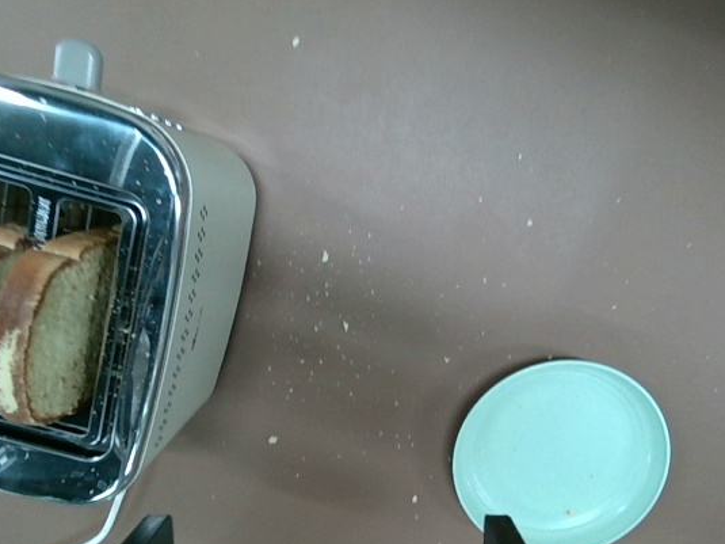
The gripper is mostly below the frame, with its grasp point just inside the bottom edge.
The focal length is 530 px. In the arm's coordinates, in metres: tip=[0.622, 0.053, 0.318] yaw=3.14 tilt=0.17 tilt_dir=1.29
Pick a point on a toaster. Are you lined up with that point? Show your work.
Toaster: at (50, 158)
Going straight down, the gripper lands at: (368, 306)
Error right in the image ≈ -0.162 m
Error up in the image ≈ 0.122 m
Image right, in the arm's axes = (cos(yaw), sin(yaw)) = (cos(3.14), sin(3.14)) = (-1.000, 0.002)
Image up, in the arm's axes = (-sin(yaw), cos(yaw)) = (-0.002, -1.000)
Move = error right × image right + error up × image up = -0.162 × (-1.000, 0.002) + 0.122 × (-0.002, -1.000) = (0.162, -0.122) m
Goal = tip + move = (0.622, 0.053) + (0.162, -0.122) = (0.784, -0.069) m
Length of the move = √(0.162² + (-0.122)²) = 0.203 m
Lined up (within 0.02 m)? 0.203 ≥ 0.02, so no
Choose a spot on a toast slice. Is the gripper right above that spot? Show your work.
Toast slice: at (56, 293)
Going straight down, the gripper lands at: (368, 306)
Error right in the image ≈ -0.151 m
Error up in the image ≈ 0.054 m
Image right, in the arm's axes = (cos(yaw), sin(yaw)) = (cos(3.14), sin(3.14)) = (-1.000, 0.002)
Image up, in the arm's axes = (-sin(yaw), cos(yaw)) = (-0.002, -1.000)
Move = error right × image right + error up × image up = -0.151 × (-1.000, 0.002) + 0.054 × (-0.002, -1.000) = (0.151, -0.054) m
Goal = tip + move = (0.622, 0.053) + (0.151, -0.054) = (0.773, -0.001) m
Length of the move = √(0.151² + (-0.054)²) = 0.160 m
Lined up (within 0.02 m)? 0.160 ≥ 0.02, so no
